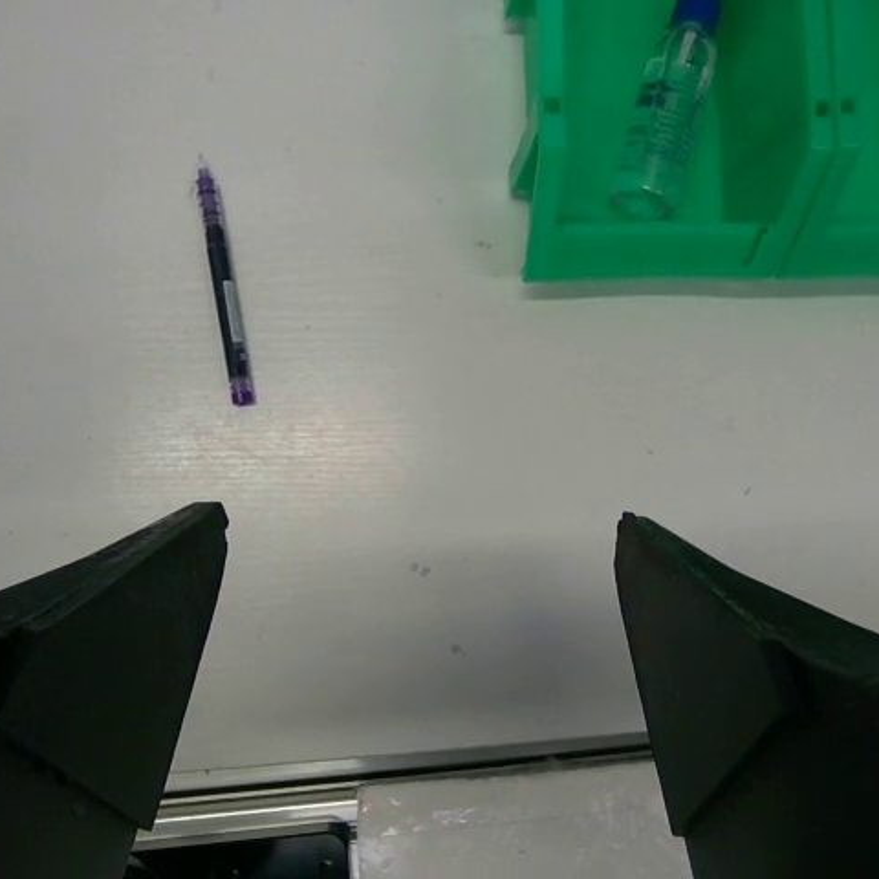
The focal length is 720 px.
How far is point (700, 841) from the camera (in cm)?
9.9
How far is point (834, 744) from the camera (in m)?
0.065
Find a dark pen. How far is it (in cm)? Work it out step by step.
Location: (231, 325)
Edge pixels: (204, 165), (245, 405)
Size in the image = √((245 - 204)² + (405 - 165)²) = 243 px
True size ≈ 11.9 cm
Distance = focal length × true size / size in the image = 720 × 11.9 / 243 = 35.3 cm
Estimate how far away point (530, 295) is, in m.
0.353
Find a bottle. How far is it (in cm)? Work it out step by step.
Location: (678, 74)
Edge pixels: (637, 99), (698, 115)
Size in the image = √((698 - 637)² + (115 - 99)²) = 63 px
True size ≈ 3.0 cm
Distance = focal length × true size / size in the image = 720 × 3.0 / 63 = 34.3 cm
